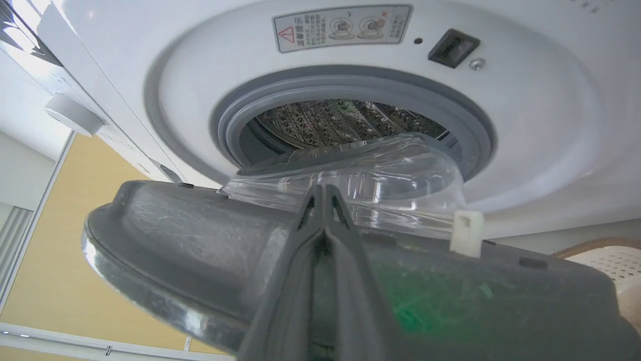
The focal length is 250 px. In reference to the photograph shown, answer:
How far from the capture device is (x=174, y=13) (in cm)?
13.1

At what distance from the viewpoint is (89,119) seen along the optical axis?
0.271m

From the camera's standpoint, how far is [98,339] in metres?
0.940

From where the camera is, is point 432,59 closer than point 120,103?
Yes

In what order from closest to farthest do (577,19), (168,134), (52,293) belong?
(577,19)
(168,134)
(52,293)

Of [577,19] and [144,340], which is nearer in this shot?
[577,19]

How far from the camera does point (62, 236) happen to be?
100.0 centimetres

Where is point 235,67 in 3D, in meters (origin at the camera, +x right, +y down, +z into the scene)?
(-0.063, -0.083, 0.185)

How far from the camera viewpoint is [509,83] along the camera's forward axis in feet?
0.568

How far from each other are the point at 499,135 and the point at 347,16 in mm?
188

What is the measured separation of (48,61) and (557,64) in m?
0.382

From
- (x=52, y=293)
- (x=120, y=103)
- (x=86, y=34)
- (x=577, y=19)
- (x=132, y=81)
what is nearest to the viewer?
(x=577, y=19)

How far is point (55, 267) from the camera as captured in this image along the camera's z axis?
0.958m

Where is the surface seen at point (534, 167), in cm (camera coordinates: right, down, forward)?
(24.3, -1.1, 27.3)

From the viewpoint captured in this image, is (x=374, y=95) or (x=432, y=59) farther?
(x=374, y=95)

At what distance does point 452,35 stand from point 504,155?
18.2cm

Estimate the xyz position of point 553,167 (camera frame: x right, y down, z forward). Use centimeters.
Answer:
(25.3, -1.0, 25.8)

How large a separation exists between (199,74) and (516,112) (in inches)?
10.24

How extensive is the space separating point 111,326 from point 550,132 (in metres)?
1.465

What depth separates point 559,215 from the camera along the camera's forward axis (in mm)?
361

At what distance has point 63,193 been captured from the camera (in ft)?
3.433

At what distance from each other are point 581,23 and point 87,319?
4.936 ft

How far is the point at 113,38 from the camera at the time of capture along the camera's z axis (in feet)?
0.507
